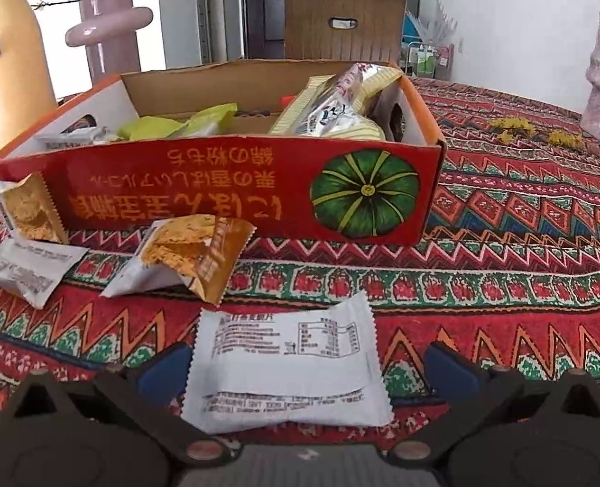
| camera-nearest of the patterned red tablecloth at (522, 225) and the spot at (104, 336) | The spot at (104, 336) |
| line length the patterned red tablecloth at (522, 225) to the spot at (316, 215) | 162 mm |
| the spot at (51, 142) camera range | 248 mm |
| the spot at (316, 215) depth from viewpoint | 201 mm |
